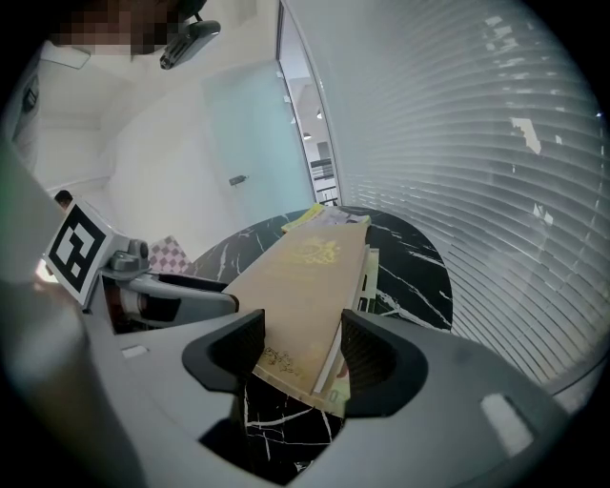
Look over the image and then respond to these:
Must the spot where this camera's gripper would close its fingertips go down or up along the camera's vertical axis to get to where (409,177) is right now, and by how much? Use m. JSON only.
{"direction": "up", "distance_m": 0.236}

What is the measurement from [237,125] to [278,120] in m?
0.449

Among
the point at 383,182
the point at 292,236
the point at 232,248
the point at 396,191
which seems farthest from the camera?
the point at 232,248

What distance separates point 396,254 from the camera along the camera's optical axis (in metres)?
0.278

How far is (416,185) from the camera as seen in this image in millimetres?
328

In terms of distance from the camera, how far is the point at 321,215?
20.76 inches

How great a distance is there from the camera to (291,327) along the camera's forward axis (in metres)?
0.098

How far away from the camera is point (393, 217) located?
0.419m

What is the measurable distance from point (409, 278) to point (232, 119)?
6.363 ft

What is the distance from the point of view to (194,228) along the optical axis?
1.602 m

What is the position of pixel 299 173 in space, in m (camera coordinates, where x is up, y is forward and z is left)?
(0.781, 1.594, 0.055)

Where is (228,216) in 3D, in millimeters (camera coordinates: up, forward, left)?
(292, 1628, 930)

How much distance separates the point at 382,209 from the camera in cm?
52.4

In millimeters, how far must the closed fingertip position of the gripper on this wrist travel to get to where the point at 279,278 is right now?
36

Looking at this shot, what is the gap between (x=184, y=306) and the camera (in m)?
0.091

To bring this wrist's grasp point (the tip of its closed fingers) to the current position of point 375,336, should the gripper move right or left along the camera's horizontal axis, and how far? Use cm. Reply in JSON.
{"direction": "right", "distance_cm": 3.8}

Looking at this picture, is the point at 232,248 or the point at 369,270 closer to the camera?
the point at 369,270

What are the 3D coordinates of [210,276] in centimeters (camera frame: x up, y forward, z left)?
(-11.1, 38.7, 28.8)

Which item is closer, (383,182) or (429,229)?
(429,229)

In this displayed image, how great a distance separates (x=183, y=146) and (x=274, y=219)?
162.7cm

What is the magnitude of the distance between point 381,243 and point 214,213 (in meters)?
1.825

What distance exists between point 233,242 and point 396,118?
726 mm

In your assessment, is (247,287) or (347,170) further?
(347,170)

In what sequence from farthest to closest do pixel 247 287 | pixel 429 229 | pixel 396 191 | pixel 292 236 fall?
pixel 396 191 > pixel 429 229 > pixel 292 236 > pixel 247 287

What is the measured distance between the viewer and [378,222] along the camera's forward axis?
41.6 centimetres

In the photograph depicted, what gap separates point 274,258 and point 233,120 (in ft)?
6.006

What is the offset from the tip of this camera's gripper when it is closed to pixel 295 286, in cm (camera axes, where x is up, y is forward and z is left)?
(1.3, 1.6, 0.0)
